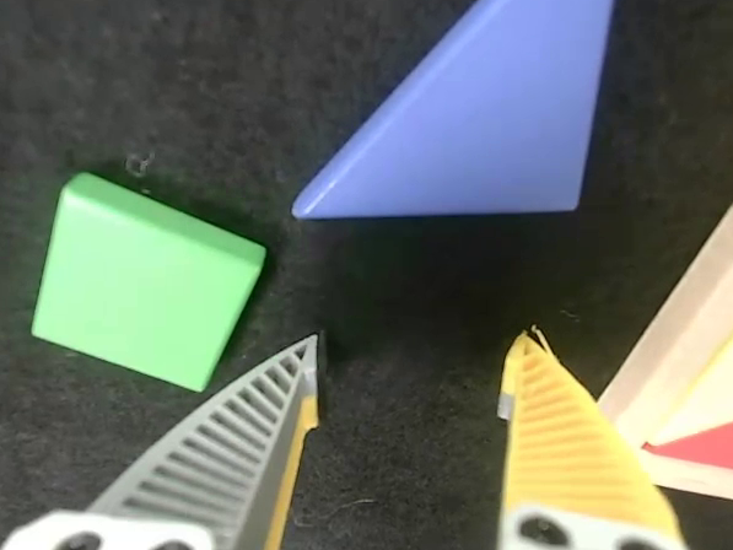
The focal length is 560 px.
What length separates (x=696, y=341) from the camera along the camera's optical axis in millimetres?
114

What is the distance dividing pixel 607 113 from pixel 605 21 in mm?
19

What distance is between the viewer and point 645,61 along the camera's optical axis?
0.089 meters

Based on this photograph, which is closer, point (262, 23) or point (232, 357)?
point (262, 23)

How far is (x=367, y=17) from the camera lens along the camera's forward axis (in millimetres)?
84

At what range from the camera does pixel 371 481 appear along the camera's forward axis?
0.476ft

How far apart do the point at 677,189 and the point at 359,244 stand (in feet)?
0.188

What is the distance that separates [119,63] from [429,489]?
12.1cm

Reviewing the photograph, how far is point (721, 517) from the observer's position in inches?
6.06

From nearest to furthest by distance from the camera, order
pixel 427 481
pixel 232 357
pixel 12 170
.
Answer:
pixel 12 170, pixel 232 357, pixel 427 481

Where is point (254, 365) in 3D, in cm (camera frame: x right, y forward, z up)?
(-2.5, 12.3, -2.0)

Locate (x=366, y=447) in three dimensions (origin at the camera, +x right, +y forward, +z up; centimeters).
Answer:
(0.0, 13.8, -4.2)

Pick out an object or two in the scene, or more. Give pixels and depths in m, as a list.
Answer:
- periwinkle triangle [486,122]: 0.087 m
- green square [149,280]: 0.101 m

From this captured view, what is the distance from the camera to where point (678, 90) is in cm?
9.1

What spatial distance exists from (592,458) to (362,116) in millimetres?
66

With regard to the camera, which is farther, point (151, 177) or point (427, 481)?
point (427, 481)

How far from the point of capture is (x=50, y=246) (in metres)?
0.097

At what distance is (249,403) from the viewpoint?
100 millimetres
